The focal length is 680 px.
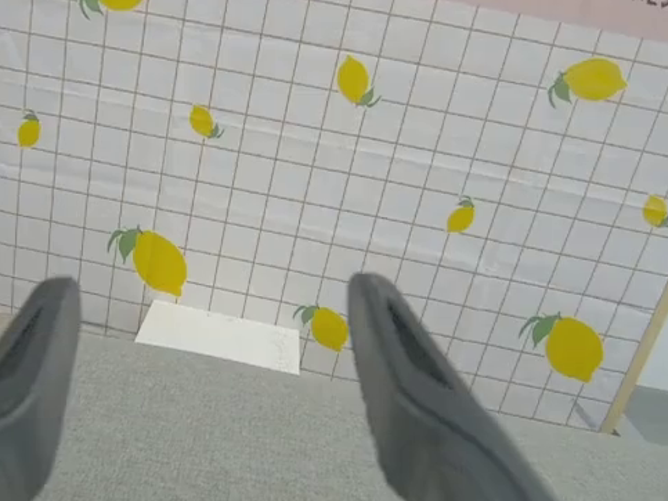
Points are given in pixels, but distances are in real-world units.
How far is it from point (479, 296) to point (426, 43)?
0.354m

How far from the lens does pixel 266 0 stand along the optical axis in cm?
84.4

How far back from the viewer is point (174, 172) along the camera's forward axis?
0.917 metres

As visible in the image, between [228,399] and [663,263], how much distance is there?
2.491ft

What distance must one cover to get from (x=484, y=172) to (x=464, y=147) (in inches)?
1.73

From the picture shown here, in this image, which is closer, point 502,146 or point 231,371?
point 231,371

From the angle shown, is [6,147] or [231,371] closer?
[231,371]

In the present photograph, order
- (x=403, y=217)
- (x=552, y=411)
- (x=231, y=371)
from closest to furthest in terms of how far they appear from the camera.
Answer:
(x=231, y=371) → (x=403, y=217) → (x=552, y=411)

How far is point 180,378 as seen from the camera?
441 mm

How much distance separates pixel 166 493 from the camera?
0.331m

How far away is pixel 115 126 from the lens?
2.910ft

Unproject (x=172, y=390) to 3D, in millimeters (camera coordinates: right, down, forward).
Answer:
(-103, 90, 424)

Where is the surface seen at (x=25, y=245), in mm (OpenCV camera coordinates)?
(-453, -8, 943)

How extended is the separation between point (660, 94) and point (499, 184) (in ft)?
0.691

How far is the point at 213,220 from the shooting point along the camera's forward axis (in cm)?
94.5

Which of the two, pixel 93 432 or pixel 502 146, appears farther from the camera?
pixel 502 146

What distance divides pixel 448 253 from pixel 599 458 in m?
0.522

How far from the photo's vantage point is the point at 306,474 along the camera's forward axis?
37.6 centimetres

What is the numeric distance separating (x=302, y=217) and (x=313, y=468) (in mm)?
596

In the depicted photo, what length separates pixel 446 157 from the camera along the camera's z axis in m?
0.934

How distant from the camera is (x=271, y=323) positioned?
3.308 feet

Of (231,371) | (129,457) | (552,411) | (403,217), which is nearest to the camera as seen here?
(129,457)

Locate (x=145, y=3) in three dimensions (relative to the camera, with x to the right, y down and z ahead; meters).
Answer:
(-0.235, -0.315, 0.832)
